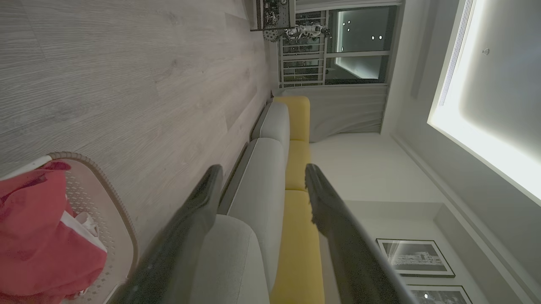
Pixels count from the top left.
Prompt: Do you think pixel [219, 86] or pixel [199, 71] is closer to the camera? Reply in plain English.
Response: In the depth comparison of pixel [219, 86] and pixel [199, 71], the closer one is pixel [199, 71].

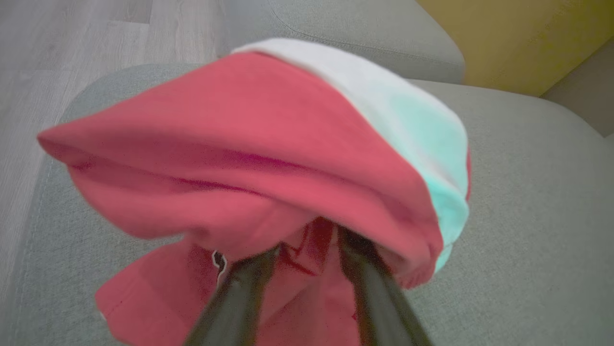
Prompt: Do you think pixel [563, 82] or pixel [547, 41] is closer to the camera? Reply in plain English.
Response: In the depth comparison of pixel [563, 82] and pixel [547, 41], the closer one is pixel [547, 41].

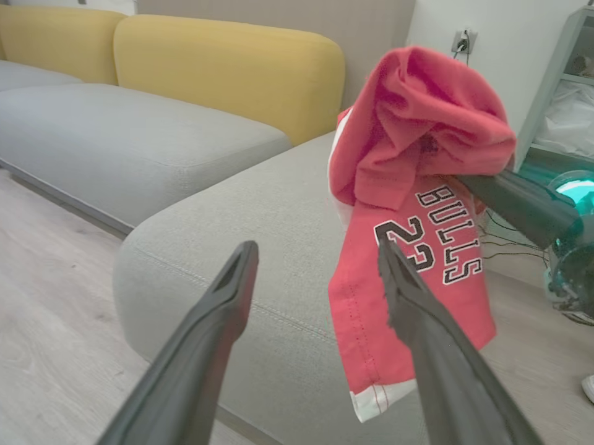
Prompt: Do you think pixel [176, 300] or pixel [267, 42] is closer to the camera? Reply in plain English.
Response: In the depth comparison of pixel [176, 300] and pixel [267, 42], the closer one is pixel [176, 300].

